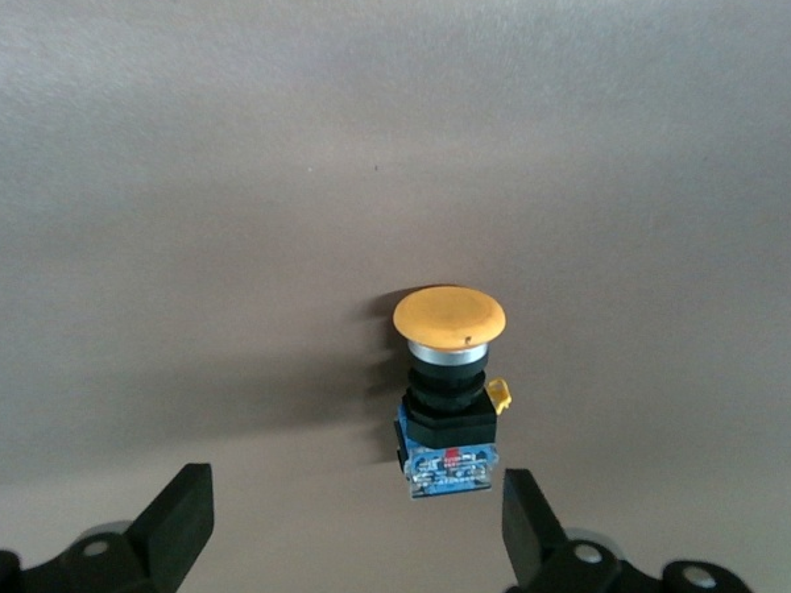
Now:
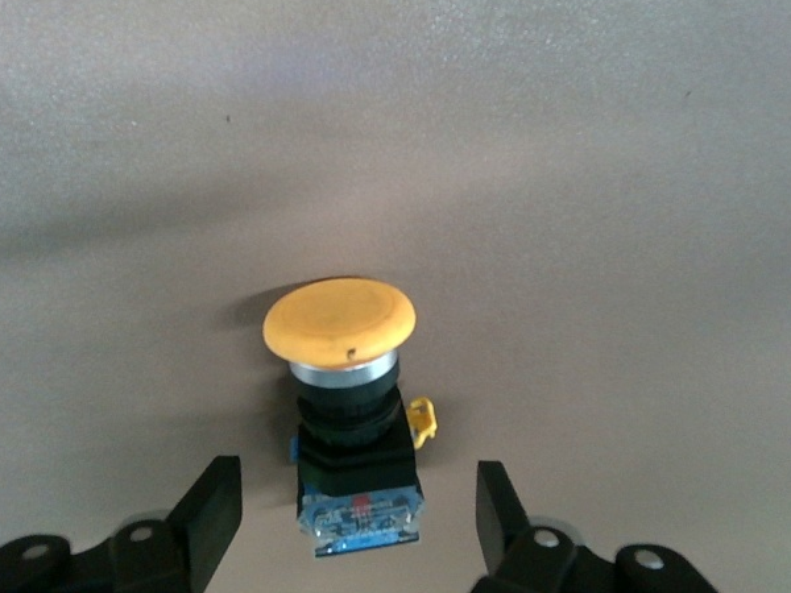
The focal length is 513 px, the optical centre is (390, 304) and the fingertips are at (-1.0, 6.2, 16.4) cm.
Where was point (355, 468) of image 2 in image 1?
[451, 428]
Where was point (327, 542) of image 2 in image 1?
[422, 486]
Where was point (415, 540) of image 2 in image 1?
[488, 488]
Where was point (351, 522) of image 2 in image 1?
[443, 470]
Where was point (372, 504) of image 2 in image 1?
[460, 456]
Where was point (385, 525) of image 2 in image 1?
[467, 473]
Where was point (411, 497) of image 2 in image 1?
[489, 453]
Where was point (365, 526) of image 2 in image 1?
[453, 474]
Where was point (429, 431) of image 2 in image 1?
[504, 403]
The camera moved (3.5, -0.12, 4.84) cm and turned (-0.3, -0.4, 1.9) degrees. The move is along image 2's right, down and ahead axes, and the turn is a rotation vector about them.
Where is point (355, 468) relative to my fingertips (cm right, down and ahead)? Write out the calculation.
Match in image 1: (451, 428)
Lens distortion: small
With the camera's turn undone = (451, 428) rotated by (0.3, 0.4, -1.9) degrees = (459, 423)
Disparity in x = 459 - 355 = 104 px
Pixels from centre = 459 - 390 = 69 px
Depth = (focal length * move right - pixels from centre * move ahead) / disparity = (513 * 3.5 - 69 * 4.84) / 104 = (1795.5 - 333.96) / 104 = 1461.54 / 104 = 14.1 cm
Right of the camera = (x - centre x) * depth / focal length = (355 - 390) * 14.1 / 513 = -1.0 cm
Down from the camera = (y - centre y) * depth / focal length = (468 - 304) * 14.1 / 513 = 4.5 cm
From the fingertips = (right, down, depth) - fingertips = (-1.0, 4.5, 14.1) - (-1.0, 6.2, 16.4) = (0.0, -1.7, -2.3) cm
Is that point where the fingertips would close? no
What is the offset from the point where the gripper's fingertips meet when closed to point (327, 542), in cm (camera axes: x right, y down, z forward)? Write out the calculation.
Match in image 1: (422, 486)
Lens distortion: small
With the camera's turn undone = (422, 486) rotated by (0.3, 0.4, -1.9) degrees = (431, 482)
Disparity in x = 431 - 327 = 104 px
Pixels from centre = 431 - 390 = 41 px
Depth = (focal length * move right - pixels from centre * move ahead) / disparity = (513 * 3.5 - 41 * 4.84) / 104 = (1795.5 - 198.44) / 104 = 1597.06 / 104 = 15.4 cm
Right of the camera = (x - centre x) * depth / focal length = (327 - 390) * 15.4 / 513 = -1.9 cm
Down from the camera = (y - centre y) * depth / focal length = (542 - 304) * 15.4 / 513 = 7.1 cm
From the fingertips = (right, down, depth) - fingertips = (-1.9, 7.1, 15.4) - (-1.0, 6.2, 16.4) = (-0.9, 0.9, -1.0) cm
Is that point where the fingertips would close? yes
